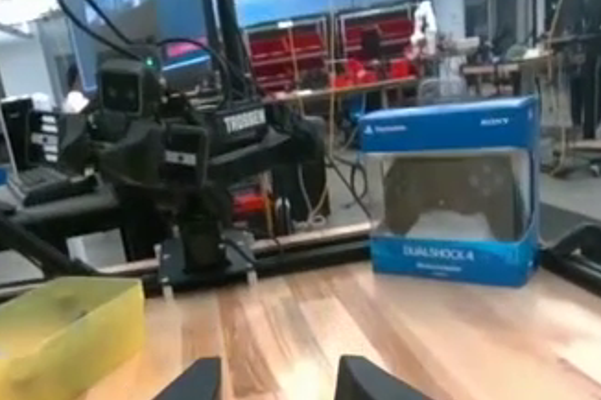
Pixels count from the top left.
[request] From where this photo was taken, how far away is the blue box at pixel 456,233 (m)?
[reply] 0.641 meters
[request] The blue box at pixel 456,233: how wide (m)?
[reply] 0.157 meters
